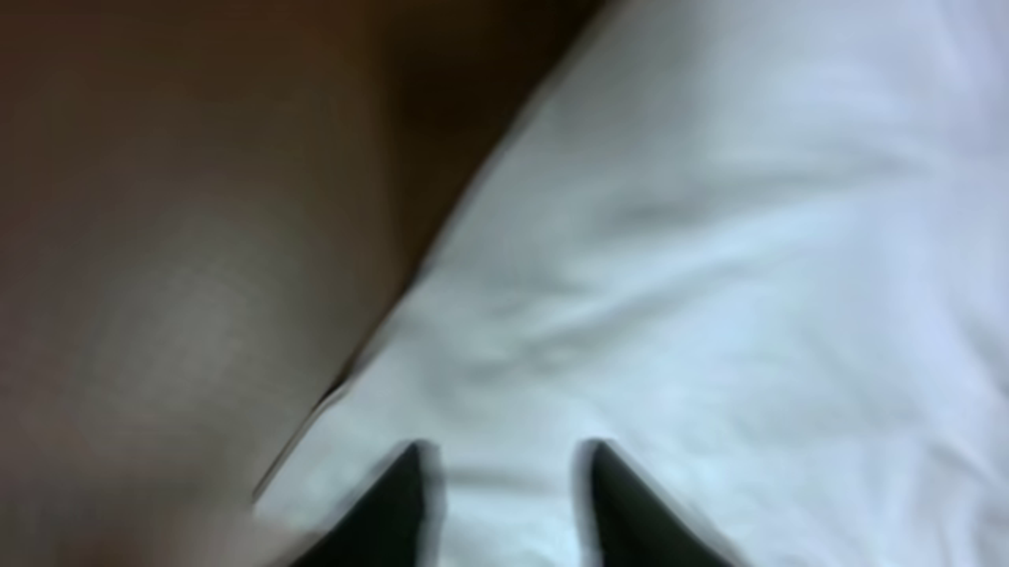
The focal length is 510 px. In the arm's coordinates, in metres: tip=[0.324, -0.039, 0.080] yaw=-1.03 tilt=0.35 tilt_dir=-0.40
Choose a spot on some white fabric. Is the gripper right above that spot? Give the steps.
White fabric: at (710, 293)
Where the gripper would land: (431, 316)
Error right in the picture ≈ 0.113 m
Error up in the picture ≈ 0.001 m
Picture right, in the arm's axes = (cos(yaw), sin(yaw)) = (cos(-1.03), sin(-1.03)) = (0.515, -0.857)
Picture up, in the arm's axes = (-sin(yaw), cos(yaw)) = (0.857, 0.515)
Move = error right × picture right + error up × picture up = 0.113 × (0.515, -0.857) + 0.001 × (0.857, 0.515) = (0.059, -0.096) m
New position = tip + move = (0.324, -0.039) + (0.059, -0.096) = (0.383, -0.135) m
Length of the move = √(0.059² + (-0.096)²) = 0.113 m
Lined up (within 0.02 m)? 0.113 ≥ 0.02, so no
